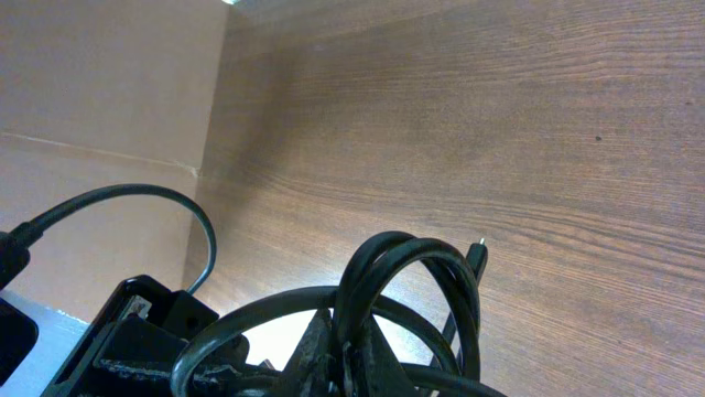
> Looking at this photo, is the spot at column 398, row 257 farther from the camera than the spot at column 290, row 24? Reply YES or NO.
NO
